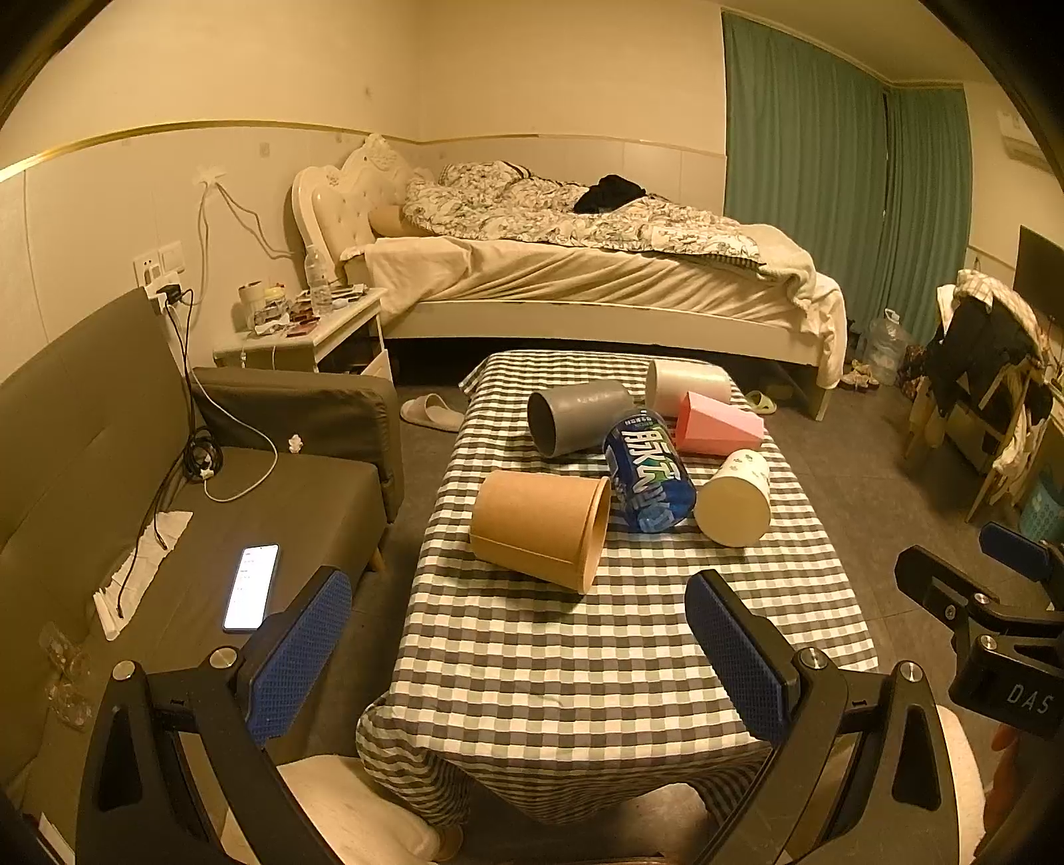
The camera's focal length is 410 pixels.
Suppose you skip the brown paper cup @ (540,527) except when it is nearer the camera than the phone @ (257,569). Do you skip the brown paper cup @ (540,527)?
[A] no [B] yes
A
If a tool sweeps the phone rightward in the camera image, does the phone get closer to the grey cup @ (570,418)?
[A] yes [B] no
A
If the brown paper cup @ (540,527)'s image x-coordinate (increasing rightward) were mistakenly reported using the phone's, would the value be too large or too small?
[A] too large [B] too small
B
If the robot collected items in top-down order as shown in the photo, which of the phone or the grey cup @ (570,418) would be collected earlier?
[A] the grey cup [B] the phone
A
Suppose you list the objects from nearest to farthest relative to the camera. Is the grey cup @ (570,418) listed earlier than the brown paper cup @ (540,527)?
[A] yes [B] no
B
